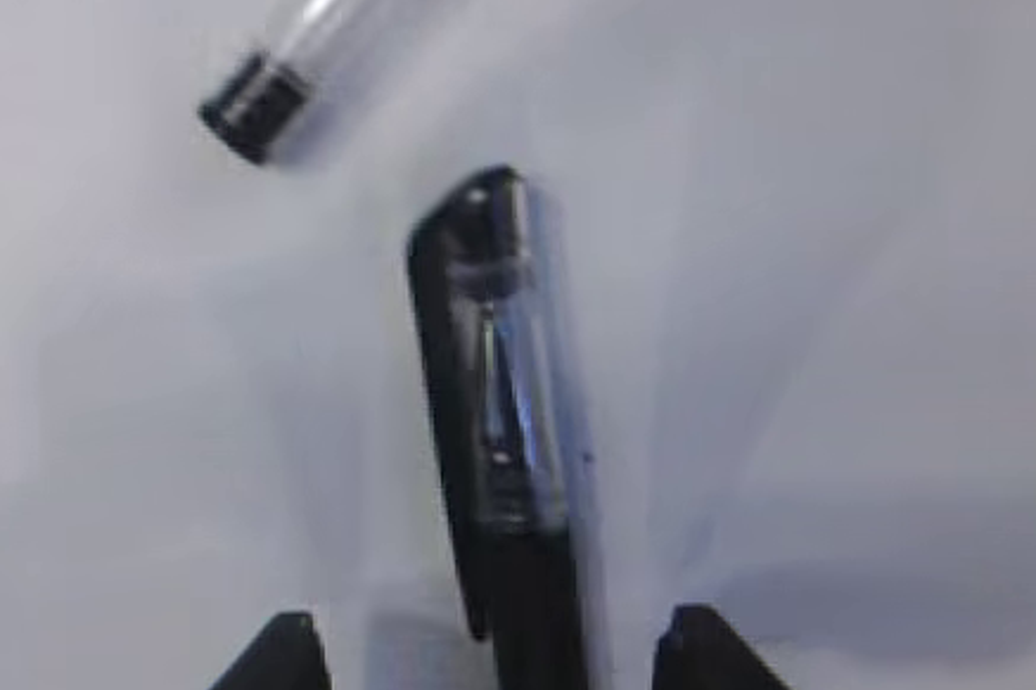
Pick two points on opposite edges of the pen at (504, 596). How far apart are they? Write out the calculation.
True size ≈ 1.2 cm
Edges: (466, 602), (577, 586)
Apparent size = sqrt((577 - 466)^2 + (602 - 586)^2) = 112 px
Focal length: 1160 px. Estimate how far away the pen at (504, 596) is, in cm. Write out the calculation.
Distance = focal length * true size / apparent size = 1160 * 1.2 / 112 = 12.4 cm
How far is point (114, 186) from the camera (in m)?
0.120
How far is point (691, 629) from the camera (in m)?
0.109
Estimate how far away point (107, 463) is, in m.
0.128
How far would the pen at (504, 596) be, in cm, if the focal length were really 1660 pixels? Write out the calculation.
Distance = focal length * true size / apparent size = 1660 * 1.2 / 112 = 17.8 cm
